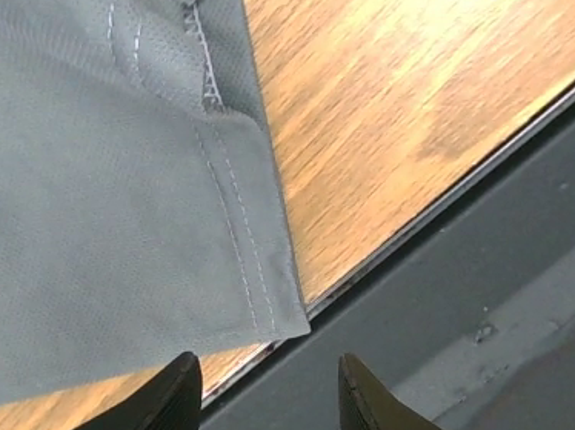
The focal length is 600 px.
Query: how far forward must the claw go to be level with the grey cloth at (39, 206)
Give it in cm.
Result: 5.5
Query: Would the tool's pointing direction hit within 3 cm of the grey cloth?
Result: Nope.
